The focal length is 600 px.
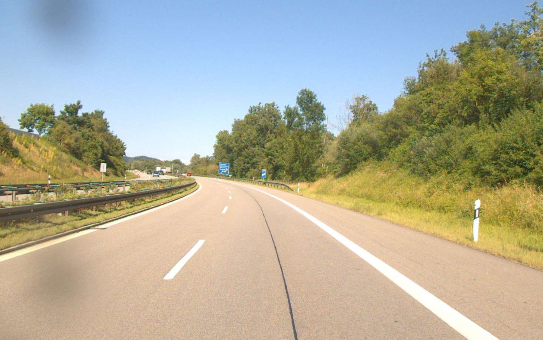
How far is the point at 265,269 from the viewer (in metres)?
10.1

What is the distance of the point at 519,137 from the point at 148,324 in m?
21.3

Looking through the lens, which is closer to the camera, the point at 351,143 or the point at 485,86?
the point at 485,86

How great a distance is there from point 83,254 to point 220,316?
637cm

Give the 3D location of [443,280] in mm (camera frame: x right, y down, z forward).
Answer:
(2604, 1589, 9046)

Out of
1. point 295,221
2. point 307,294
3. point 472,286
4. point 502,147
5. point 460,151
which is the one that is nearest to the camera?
point 307,294

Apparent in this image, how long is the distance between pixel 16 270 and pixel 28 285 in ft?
5.15

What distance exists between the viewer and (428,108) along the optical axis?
44840 mm

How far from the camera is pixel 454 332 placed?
19.8 feet

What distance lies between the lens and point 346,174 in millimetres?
63874

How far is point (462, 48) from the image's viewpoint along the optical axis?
45.4 meters

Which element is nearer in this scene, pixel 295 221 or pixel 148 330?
pixel 148 330

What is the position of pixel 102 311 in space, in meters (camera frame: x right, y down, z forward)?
(-1.99, 1.58, 7.06)

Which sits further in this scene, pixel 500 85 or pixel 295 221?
pixel 500 85

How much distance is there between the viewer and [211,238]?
15.3 metres

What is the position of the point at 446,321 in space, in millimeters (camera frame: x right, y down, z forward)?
(1907, 1576, 6502)

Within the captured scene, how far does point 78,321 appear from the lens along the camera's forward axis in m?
6.52

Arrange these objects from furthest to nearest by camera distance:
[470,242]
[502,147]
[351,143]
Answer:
1. [351,143]
2. [502,147]
3. [470,242]

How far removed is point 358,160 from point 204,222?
145ft

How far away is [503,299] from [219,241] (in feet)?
26.7

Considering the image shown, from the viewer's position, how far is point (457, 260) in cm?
1124

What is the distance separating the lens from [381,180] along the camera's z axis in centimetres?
4692

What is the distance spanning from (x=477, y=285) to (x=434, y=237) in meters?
7.43
